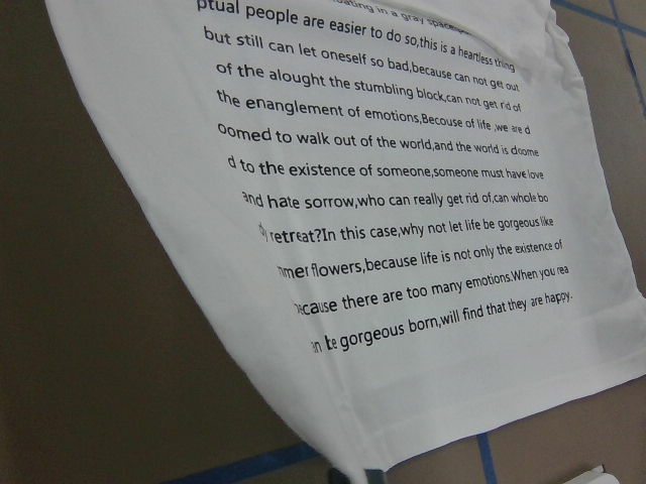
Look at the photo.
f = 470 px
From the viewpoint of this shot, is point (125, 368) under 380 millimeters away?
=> Yes.
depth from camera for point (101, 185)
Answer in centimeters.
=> Depth: 25 centimeters.
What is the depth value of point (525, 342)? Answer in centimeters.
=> 35 centimeters, roughly.
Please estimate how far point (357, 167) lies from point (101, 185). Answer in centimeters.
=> I'd say 15 centimeters.
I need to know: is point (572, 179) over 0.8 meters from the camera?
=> No.
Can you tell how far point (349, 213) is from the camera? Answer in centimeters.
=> Its depth is about 30 centimeters.
